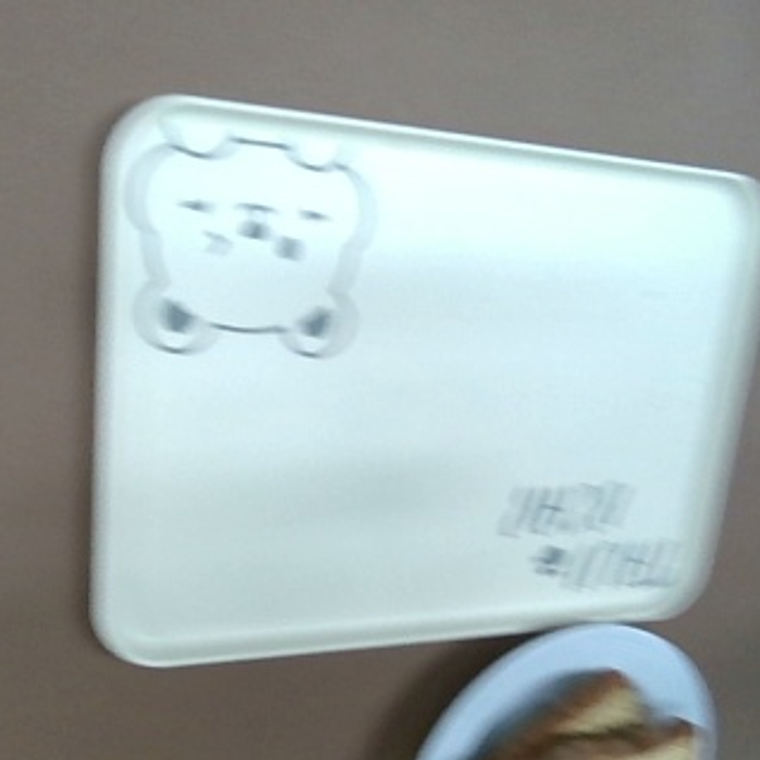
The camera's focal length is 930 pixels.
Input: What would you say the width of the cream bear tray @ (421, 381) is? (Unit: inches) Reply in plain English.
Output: Somewhere near 10.6 inches.
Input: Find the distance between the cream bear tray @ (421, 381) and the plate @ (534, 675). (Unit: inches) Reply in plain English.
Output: 7.3 inches
